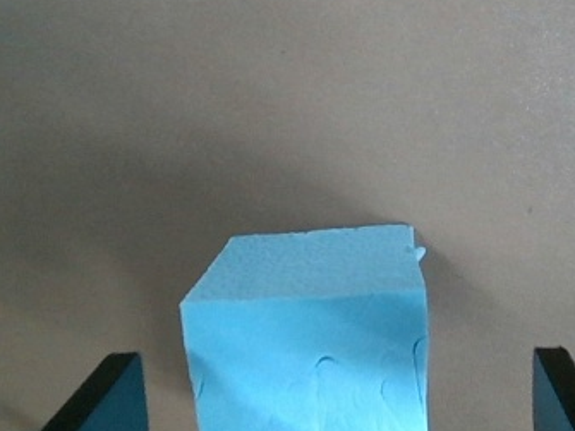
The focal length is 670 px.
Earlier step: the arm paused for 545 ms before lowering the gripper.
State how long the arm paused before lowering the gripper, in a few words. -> 545 ms
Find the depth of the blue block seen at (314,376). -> 14.0 cm
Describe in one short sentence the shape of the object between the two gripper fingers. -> It is block-shaped, with flat faces and fairly straight edges.
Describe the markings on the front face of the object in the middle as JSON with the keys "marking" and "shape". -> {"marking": "shallow creases or cuts", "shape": "curved"}
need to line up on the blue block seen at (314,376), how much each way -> left 0.5 cm / up 1.3 cm
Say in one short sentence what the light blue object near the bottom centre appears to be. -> It appears to be a block, possibly made of foam.
